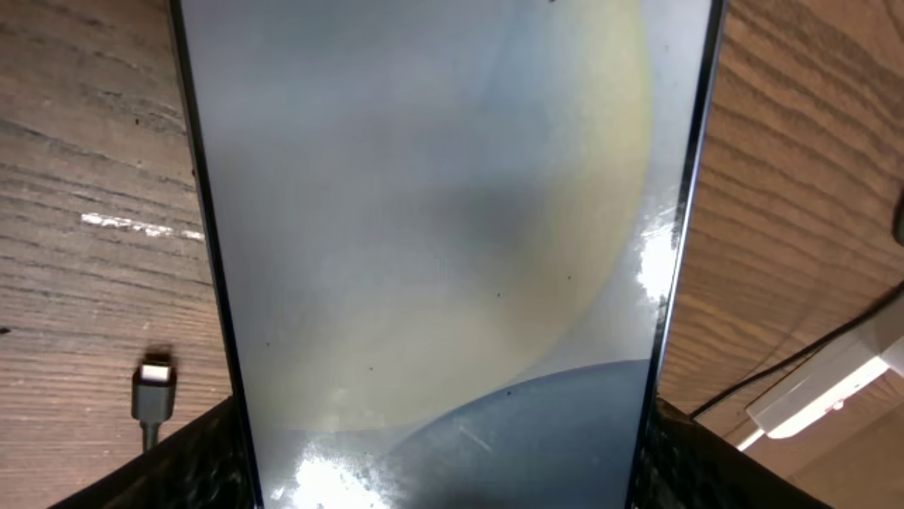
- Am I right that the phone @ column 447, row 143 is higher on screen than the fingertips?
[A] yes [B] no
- A
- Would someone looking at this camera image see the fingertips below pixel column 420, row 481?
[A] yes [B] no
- B
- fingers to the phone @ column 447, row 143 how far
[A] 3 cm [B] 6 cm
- B
